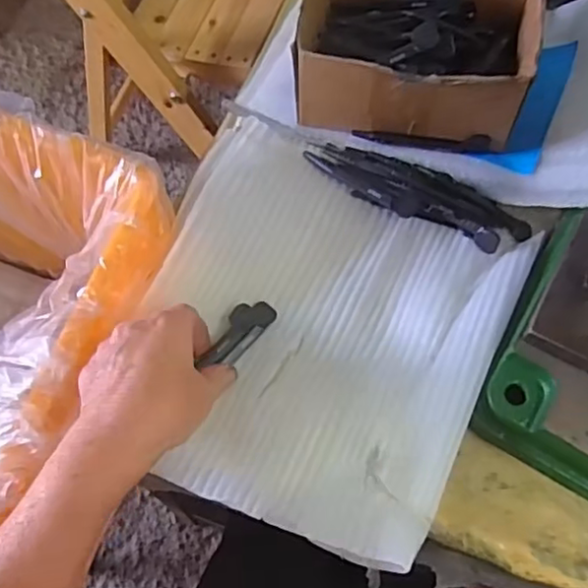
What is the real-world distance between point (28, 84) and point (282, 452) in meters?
1.07

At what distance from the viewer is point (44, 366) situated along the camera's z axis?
37.2cm

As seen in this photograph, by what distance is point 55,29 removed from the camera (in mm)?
1242

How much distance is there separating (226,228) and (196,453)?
0.15 m

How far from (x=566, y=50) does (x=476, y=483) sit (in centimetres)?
34.4

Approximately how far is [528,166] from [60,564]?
39.6cm

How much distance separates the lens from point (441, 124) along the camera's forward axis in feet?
1.54

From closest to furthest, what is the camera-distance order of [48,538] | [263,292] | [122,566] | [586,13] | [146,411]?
[48,538] → [146,411] → [263,292] → [586,13] → [122,566]

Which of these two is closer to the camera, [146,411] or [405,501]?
[146,411]

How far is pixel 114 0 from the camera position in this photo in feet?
2.65

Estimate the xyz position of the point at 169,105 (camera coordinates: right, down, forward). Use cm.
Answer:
(-16.8, -24.9, 89.0)

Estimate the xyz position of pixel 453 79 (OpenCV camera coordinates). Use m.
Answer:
(0.102, -0.136, 0.429)

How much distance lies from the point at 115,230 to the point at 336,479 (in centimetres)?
21.0

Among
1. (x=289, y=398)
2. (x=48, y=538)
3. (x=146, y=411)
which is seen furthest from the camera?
(x=289, y=398)

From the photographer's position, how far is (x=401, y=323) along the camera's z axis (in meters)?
0.42

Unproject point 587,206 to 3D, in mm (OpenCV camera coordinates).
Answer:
(194, -56, 434)

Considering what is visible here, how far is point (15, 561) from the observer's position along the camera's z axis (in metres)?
0.26

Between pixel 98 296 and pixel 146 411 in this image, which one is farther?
pixel 98 296

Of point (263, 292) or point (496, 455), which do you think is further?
point (263, 292)

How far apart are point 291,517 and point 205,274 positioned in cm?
16.9

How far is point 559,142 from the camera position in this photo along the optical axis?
0.48m

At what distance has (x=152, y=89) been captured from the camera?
87.4 centimetres

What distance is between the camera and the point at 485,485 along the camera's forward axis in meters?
0.38
